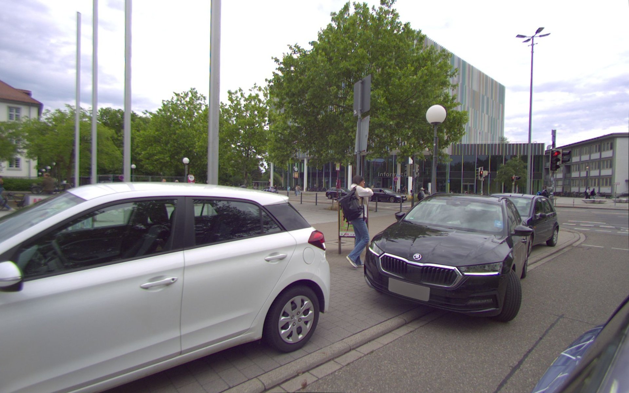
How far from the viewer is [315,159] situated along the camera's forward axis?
73.4 feet

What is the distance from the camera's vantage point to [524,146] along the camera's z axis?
205ft

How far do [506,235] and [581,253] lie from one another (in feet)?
19.8

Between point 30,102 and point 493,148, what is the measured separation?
251ft

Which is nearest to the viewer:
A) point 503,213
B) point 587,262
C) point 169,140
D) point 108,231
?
point 108,231

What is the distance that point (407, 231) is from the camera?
4.31 m

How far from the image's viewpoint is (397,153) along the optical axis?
1525cm

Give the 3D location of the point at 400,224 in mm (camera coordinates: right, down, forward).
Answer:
(1324, 443, 4779)

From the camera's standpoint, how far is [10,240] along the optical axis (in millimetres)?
1810

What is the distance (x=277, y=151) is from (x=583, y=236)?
1343 cm

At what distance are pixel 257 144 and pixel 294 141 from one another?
866 cm

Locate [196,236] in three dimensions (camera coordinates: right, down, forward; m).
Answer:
(-1.37, 0.50, 3.89)

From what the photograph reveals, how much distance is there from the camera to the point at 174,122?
3678cm

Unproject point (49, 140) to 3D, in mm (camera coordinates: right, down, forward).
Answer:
(-15523, -3019, 19385)

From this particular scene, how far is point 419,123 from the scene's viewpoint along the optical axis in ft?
51.3

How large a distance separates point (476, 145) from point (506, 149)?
17.4 ft

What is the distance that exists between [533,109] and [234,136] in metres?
26.2

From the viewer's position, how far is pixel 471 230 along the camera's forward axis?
431 cm

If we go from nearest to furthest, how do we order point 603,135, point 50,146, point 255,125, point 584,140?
point 50,146 < point 255,125 < point 603,135 < point 584,140

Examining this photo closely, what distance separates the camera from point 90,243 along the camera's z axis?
3.16 meters

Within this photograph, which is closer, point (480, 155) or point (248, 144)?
point (248, 144)

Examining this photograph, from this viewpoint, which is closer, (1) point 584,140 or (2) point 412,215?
(2) point 412,215
